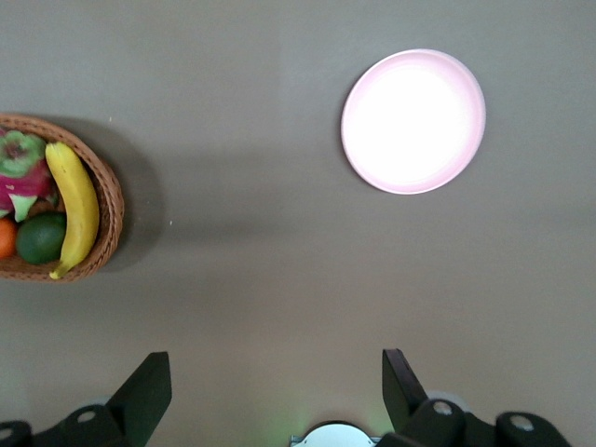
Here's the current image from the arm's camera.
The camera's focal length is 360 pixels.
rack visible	No
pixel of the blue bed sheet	Not in frame
